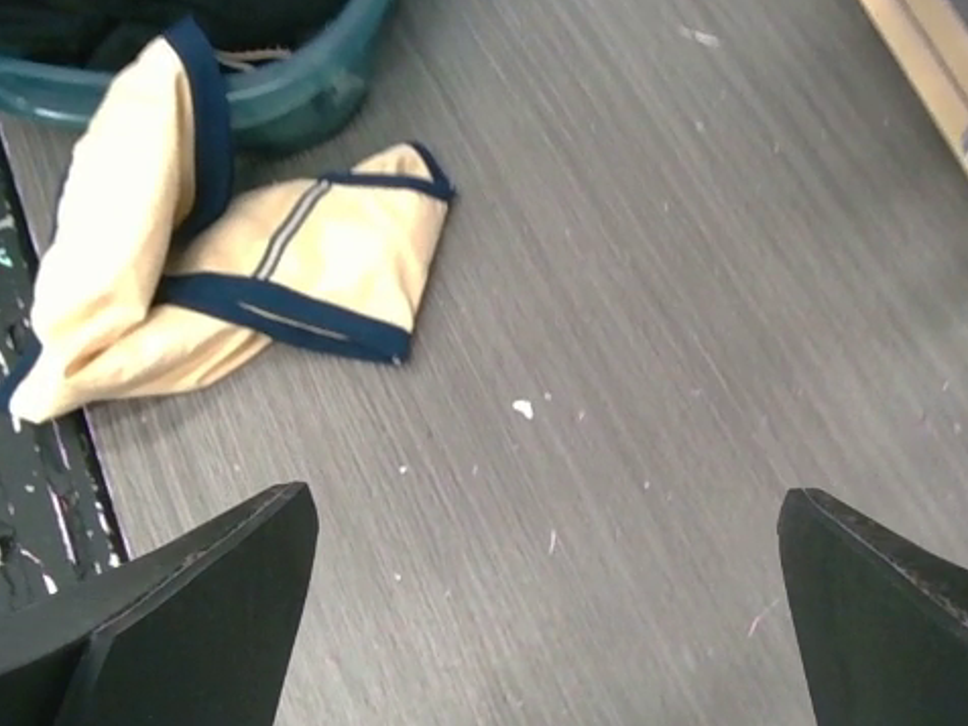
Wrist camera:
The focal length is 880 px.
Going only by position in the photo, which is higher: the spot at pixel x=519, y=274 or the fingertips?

the spot at pixel x=519, y=274

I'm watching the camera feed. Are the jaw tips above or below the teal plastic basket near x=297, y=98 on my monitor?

below

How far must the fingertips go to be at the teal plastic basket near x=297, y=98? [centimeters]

31.0

